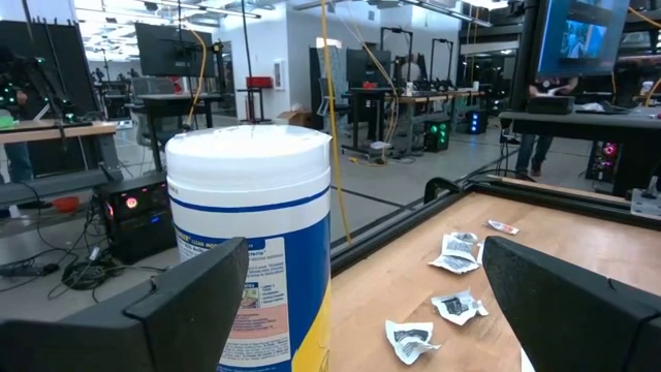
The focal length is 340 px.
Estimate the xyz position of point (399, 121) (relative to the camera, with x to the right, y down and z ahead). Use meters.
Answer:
(0.945, -0.968, 4.781)

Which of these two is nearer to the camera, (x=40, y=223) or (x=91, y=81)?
(x=40, y=223)

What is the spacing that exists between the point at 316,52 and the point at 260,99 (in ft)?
4.288

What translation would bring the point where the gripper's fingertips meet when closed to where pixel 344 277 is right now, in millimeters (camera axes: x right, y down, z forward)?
(5, 95, 324)

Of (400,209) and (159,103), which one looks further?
(400,209)

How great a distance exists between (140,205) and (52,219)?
2.178ft

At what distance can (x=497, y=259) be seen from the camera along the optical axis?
0.099 meters

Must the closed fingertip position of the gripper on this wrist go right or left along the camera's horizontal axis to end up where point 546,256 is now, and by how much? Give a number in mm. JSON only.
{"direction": "right", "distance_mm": 46}

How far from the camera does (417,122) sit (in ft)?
15.929

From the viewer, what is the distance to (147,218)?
2.053 metres

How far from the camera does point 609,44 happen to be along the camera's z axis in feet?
4.039

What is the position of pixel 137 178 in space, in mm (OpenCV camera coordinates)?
(-1280, -72, 2180)

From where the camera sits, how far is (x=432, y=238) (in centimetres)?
54.2

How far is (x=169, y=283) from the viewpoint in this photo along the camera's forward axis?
0.073 m

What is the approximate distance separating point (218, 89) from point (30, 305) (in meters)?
1.802

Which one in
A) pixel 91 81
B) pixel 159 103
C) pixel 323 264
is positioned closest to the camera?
pixel 323 264

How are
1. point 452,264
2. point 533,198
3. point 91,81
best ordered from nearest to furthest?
point 452,264, point 533,198, point 91,81

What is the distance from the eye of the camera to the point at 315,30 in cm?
605.3

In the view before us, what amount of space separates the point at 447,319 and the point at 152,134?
2444 mm

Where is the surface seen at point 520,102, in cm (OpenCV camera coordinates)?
(61.4, -28.4, 109.1)

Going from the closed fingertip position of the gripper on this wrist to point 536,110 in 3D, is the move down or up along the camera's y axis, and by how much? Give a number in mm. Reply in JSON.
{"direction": "up", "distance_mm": 268}

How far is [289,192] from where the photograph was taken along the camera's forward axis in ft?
0.610

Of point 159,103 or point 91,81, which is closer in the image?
point 159,103

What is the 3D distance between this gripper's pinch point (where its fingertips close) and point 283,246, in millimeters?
93

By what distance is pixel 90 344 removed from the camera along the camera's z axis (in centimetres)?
4.8

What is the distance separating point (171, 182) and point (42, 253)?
8.041 ft

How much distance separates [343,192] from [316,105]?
10.568 ft
